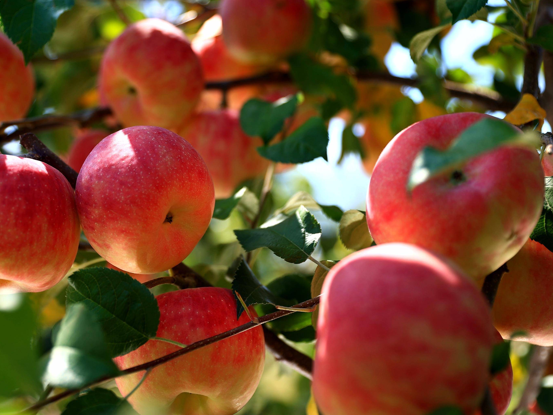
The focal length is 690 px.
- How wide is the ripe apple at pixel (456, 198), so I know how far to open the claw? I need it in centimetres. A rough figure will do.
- It measures about 8 cm.
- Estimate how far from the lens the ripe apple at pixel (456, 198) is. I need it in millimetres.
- The camera is 326 mm from the ripe apple at pixel (456, 198).
